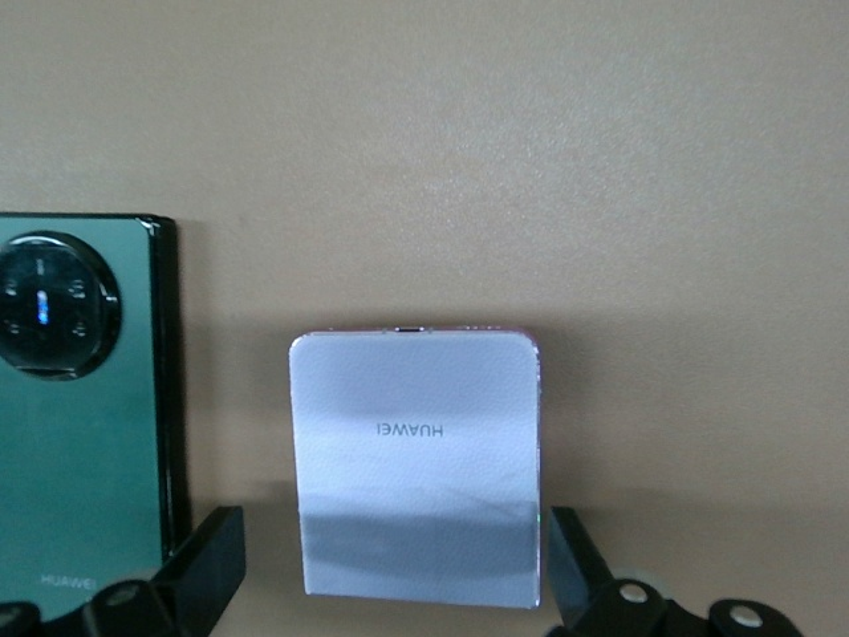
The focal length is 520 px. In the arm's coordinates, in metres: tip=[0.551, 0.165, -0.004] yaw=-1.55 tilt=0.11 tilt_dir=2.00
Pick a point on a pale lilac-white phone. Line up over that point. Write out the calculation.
Pale lilac-white phone: at (414, 465)
Going straight down, the gripper lands at: (396, 518)
Error right in the image ≈ 0.007 m
Error up in the image ≈ 0.022 m
Image right, in the arm's axes = (cos(yaw), sin(yaw)) = (cos(-1.55), sin(-1.55)) = (0.021, -1.000)
Image up, in the arm's axes = (-sin(yaw), cos(yaw)) = (1.000, 0.021)
Move = error right × image right + error up × image up = 0.007 × (0.021, -1.000) + 0.022 × (1.000, 0.021) = (0.022, -0.007) m
New position = tip + move = (0.551, 0.165) + (0.022, -0.007) = (0.573, 0.158) m
Distance to move = √(0.022² + (-0.007)²) = 0.023 m
Lined up before moving (within 0.02 m)? 0.023 ≥ 0.02, so no
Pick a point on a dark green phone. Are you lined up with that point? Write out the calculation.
Dark green phone: at (80, 413)
Going straight down, the gripper lands at: (396, 518)
Error right in the image ≈ -0.102 m
Error up in the image ≈ 0.035 m
Image right, in the arm's axes = (cos(yaw), sin(yaw)) = (cos(-1.55), sin(-1.55)) = (0.021, -1.000)
Image up, in the arm's axes = (-sin(yaw), cos(yaw)) = (1.000, 0.021)
Move = error right × image right + error up × image up = -0.102 × (0.021, -1.000) + 0.035 × (1.000, 0.021) = (0.033, 0.103) m
New position = tip + move = (0.551, 0.165) + (0.033, 0.103) = (0.584, 0.268) m
Distance to move = √(0.033² + 0.103²) = 0.108 m
Lined up (within 0.02 m)? 0.108 ≥ 0.02, so no
